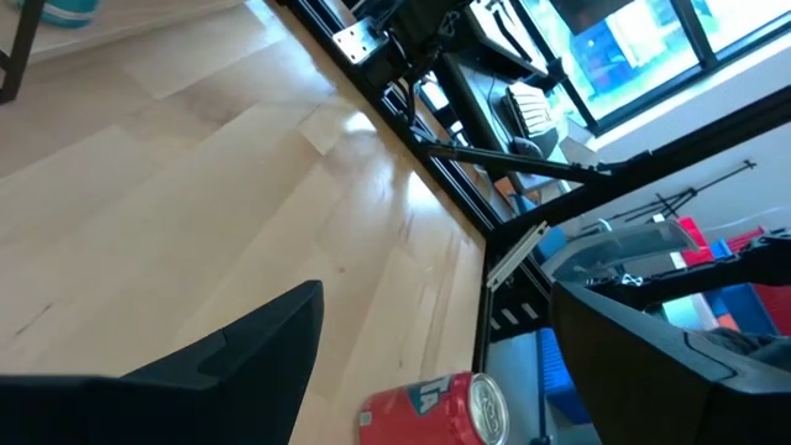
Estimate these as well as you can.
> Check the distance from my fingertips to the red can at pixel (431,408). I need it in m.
0.234
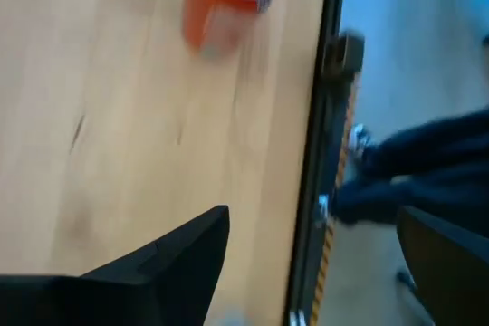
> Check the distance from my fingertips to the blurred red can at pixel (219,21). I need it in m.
0.202
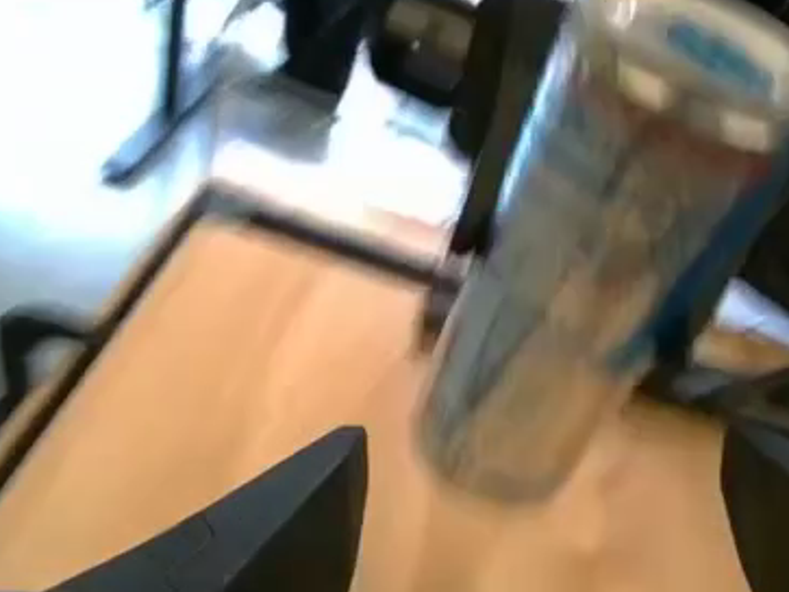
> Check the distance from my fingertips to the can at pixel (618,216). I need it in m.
0.047
